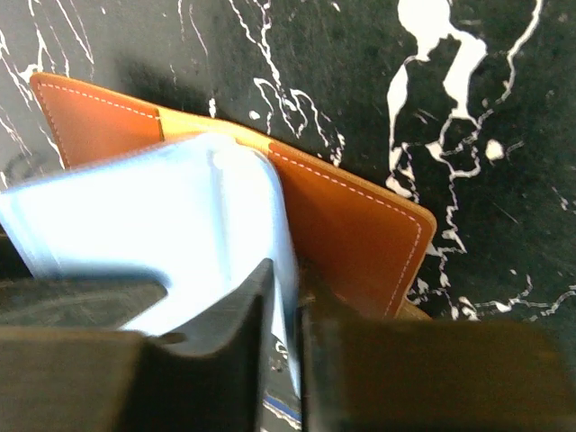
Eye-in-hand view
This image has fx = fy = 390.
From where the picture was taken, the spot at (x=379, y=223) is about 120 mm away.
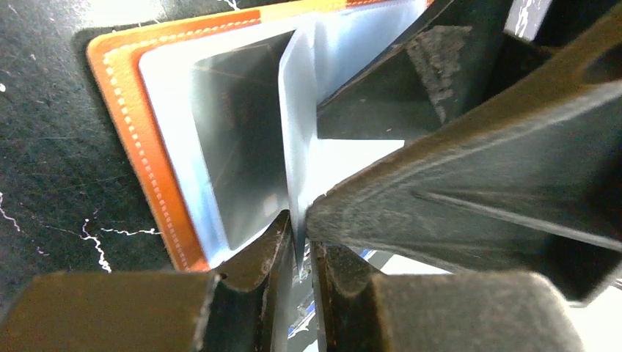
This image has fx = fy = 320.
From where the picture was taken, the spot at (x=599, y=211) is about 79 mm away.
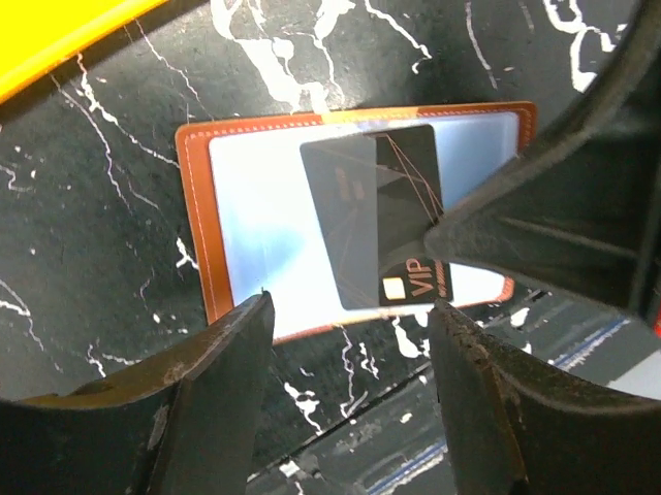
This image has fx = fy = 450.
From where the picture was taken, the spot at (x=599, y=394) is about 67 mm away.
